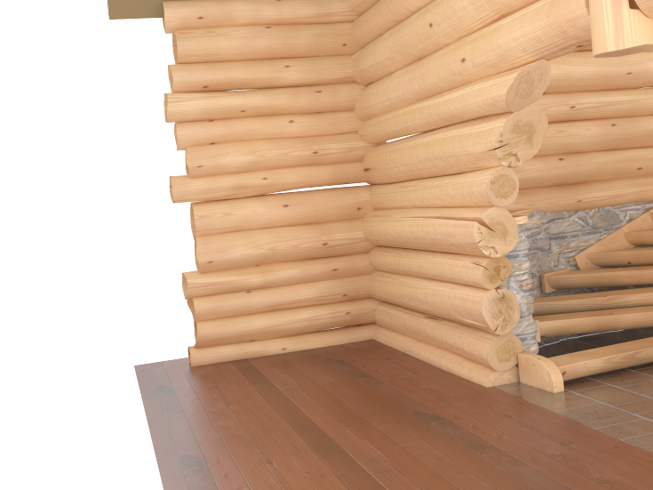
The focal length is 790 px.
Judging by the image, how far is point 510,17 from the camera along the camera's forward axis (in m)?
6.24

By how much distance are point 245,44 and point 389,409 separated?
4893 mm

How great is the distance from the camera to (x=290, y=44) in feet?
31.6

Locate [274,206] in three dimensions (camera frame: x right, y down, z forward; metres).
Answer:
(-0.65, -0.47, 9.76)

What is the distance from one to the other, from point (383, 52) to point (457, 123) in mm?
1572

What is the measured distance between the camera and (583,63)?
342 inches

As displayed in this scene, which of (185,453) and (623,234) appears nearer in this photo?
(185,453)

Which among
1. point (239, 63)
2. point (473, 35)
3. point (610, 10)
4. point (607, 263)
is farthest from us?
point (239, 63)

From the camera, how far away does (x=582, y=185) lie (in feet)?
29.1

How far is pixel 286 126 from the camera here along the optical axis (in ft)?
31.9

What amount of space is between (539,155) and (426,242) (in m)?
1.73

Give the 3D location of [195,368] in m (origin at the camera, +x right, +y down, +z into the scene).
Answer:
(-1.57, 1.47, 9.42)

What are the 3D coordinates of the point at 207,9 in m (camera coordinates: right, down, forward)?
(-1.42, -2.81, 9.33)

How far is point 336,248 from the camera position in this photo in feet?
32.5

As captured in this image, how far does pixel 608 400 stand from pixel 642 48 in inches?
115

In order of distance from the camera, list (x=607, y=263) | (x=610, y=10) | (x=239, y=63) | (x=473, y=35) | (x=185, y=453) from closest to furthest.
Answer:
(x=610, y=10) < (x=185, y=453) < (x=473, y=35) < (x=607, y=263) < (x=239, y=63)

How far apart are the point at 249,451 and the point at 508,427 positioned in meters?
1.98

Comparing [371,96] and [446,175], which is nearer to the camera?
[446,175]

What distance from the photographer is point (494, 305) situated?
713 centimetres

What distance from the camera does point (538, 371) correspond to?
6.96m

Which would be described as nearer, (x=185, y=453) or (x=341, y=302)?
(x=185, y=453)

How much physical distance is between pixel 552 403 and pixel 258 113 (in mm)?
5017

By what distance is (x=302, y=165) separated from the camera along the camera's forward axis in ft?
32.4
